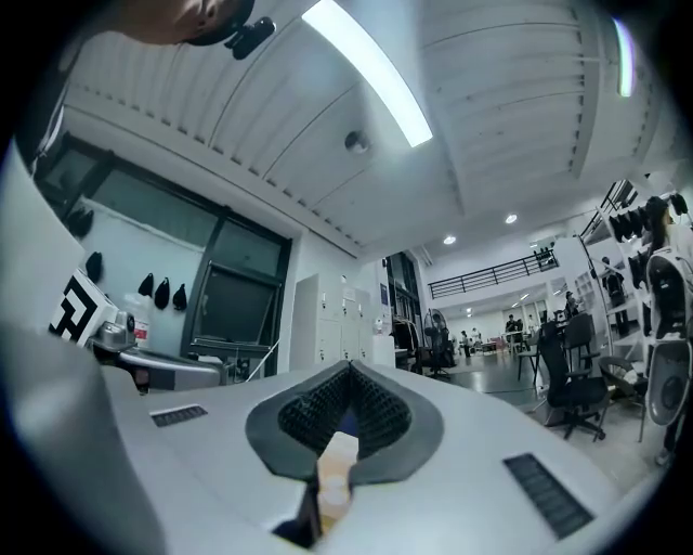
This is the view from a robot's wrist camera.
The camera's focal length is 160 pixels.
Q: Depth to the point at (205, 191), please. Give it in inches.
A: Around 61.2in.
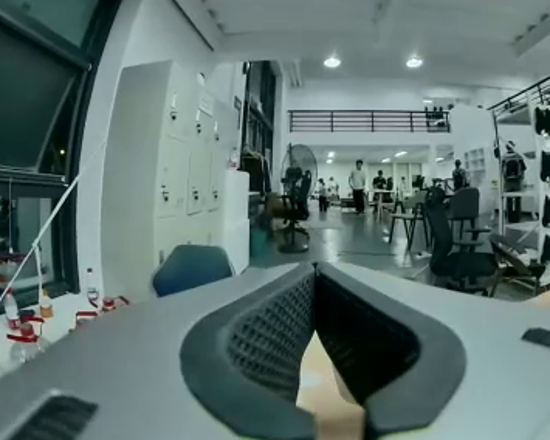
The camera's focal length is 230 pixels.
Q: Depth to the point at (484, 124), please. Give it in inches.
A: Around 150.0in.
